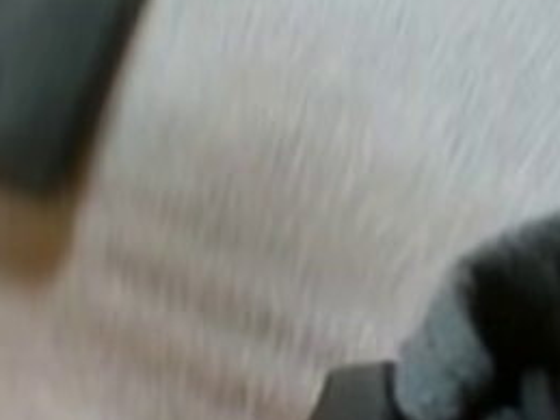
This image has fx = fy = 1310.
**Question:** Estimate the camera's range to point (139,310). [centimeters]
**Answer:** around 55.3 centimeters

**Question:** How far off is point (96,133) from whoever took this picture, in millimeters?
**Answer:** around 588 millimeters

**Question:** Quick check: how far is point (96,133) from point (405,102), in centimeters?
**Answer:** around 15.1 centimeters

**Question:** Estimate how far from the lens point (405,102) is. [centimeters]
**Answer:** around 51.2 centimeters

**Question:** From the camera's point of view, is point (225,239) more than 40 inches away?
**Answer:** no

